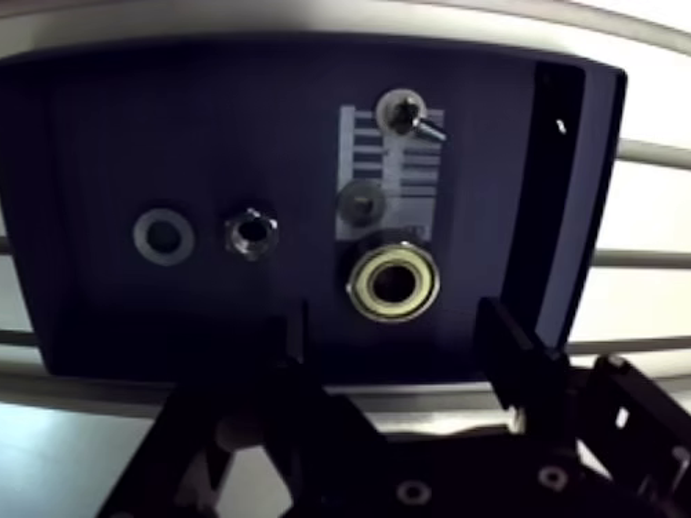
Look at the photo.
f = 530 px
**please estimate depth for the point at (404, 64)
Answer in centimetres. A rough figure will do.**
Approximately 17 cm

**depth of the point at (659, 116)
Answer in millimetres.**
Approximately 187 mm

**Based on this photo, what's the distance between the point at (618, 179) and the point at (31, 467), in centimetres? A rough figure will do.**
Approximately 33 cm

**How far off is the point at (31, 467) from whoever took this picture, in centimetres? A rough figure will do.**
Approximately 24 cm

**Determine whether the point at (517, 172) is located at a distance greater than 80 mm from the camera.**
Yes

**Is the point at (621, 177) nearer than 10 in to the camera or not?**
Yes

